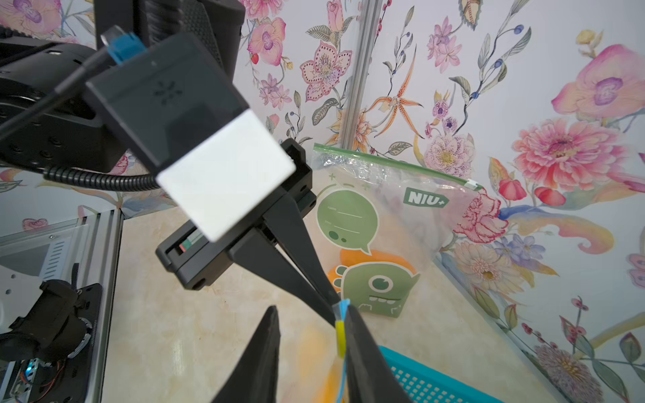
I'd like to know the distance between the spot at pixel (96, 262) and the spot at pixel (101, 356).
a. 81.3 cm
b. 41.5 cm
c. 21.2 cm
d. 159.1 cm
c
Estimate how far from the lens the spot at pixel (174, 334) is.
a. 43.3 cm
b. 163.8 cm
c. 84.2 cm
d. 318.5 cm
a
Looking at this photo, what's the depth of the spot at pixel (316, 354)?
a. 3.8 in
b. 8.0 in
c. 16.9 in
c
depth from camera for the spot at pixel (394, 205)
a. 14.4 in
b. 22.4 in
a
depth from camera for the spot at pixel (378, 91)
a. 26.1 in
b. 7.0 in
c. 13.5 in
a
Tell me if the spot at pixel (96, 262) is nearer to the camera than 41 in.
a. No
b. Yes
b
